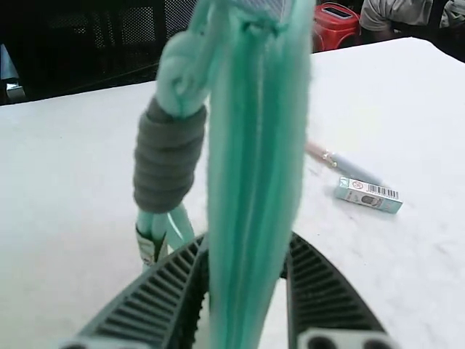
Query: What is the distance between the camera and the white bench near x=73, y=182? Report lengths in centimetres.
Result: Around 31.6 centimetres.
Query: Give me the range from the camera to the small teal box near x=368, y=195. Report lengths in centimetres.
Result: Close to 31.5 centimetres.
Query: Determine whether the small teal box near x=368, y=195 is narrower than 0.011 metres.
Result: No
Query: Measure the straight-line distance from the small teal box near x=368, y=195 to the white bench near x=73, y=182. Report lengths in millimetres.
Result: 283 millimetres
